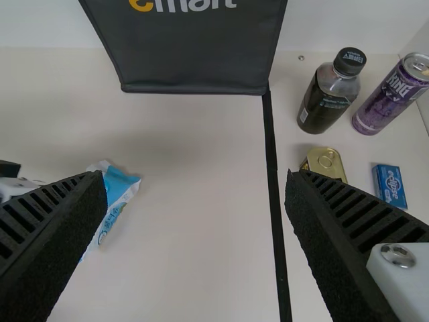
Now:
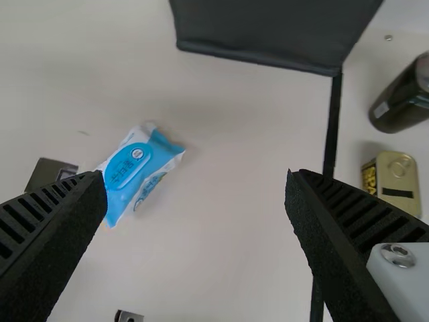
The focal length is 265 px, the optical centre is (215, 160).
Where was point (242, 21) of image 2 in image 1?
[173, 60]
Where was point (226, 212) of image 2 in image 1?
[188, 229]
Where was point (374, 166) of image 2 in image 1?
[307, 162]
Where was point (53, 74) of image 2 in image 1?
[4, 131]
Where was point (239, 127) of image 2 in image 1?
[188, 151]
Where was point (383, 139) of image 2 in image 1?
[312, 139]
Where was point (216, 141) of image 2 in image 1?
[169, 166]
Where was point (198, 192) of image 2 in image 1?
[159, 216]
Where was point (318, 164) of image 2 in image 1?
[262, 169]
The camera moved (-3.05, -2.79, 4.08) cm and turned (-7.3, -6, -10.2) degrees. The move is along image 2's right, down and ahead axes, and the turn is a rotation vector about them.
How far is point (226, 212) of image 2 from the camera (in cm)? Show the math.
In image 1: (188, 229)
Lens distortion: small
With the camera's turn undone = (188, 229) rotated by (7.3, 6, 10.2) degrees = (208, 190)
Parallax in y = 190 - 212 = -22 px
Pixels from centre = 190 - 160 = 30 px
Depth = (focal length * move down - pixels from centre * move ahead) / parallax = (265 * (-2.79) - 30 * 4.08) / (-22) = (-739.35 - 122.4) / (-22) = -861.75 / (-22) = 39.2 cm
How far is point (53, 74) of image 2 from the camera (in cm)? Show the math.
In image 1: (4, 131)
Lens distortion: small
With the camera's turn undone = (4, 131) rotated by (7.3, 6, 10.2) degrees = (51, 66)
Parallax in y = 66 - 74 = -8 px, too small to triangulate
Estimated depth: about 47.9 cm
